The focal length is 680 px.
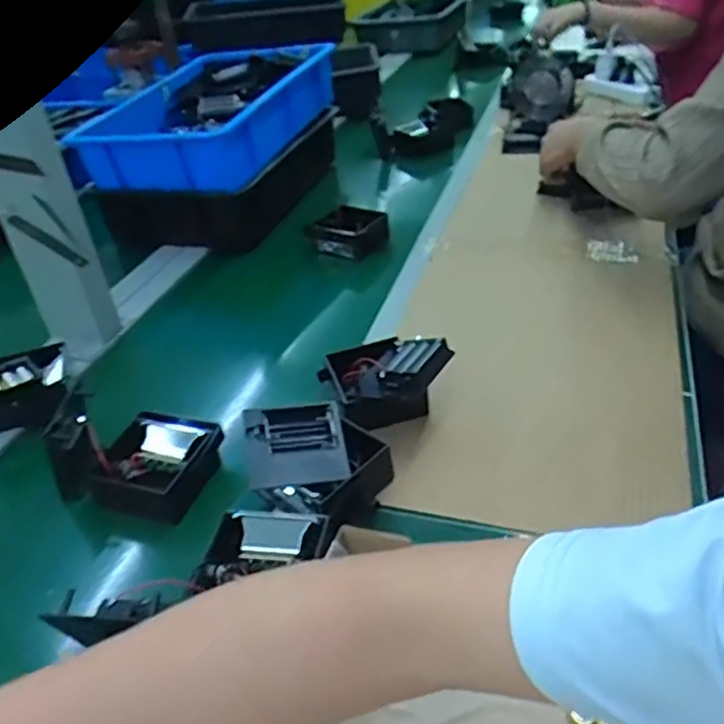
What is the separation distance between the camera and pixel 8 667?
2.075ft

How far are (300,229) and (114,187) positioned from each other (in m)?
0.295

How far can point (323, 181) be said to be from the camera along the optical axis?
1.280 meters

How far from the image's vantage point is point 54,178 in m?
0.725

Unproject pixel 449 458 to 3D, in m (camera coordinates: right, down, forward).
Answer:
(0.106, 0.118, 0.831)

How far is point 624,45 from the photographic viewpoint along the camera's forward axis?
1.468 meters

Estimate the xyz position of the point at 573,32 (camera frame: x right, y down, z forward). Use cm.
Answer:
(49.5, -77.1, 159.6)

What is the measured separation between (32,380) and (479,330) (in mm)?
503

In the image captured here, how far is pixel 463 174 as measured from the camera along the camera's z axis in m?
1.167

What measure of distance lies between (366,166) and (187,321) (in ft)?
1.606

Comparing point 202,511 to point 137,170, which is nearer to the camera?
point 202,511

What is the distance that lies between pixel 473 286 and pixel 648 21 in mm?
1006

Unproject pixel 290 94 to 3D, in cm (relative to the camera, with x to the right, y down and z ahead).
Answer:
(-10.7, -40.1, 102.4)

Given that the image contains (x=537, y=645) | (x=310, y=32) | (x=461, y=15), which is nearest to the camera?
(x=537, y=645)

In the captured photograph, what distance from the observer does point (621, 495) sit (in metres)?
0.752

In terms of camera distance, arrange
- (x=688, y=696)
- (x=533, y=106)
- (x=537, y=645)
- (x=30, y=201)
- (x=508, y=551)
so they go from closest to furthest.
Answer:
(x=688, y=696)
(x=537, y=645)
(x=508, y=551)
(x=30, y=201)
(x=533, y=106)

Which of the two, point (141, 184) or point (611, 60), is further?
point (611, 60)

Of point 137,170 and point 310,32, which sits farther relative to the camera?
point 310,32

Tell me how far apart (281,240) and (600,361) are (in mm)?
487

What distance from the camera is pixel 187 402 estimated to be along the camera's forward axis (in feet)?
3.753

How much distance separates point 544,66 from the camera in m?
1.329

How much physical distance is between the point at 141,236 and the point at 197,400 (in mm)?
280

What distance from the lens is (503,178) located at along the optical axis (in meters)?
1.095
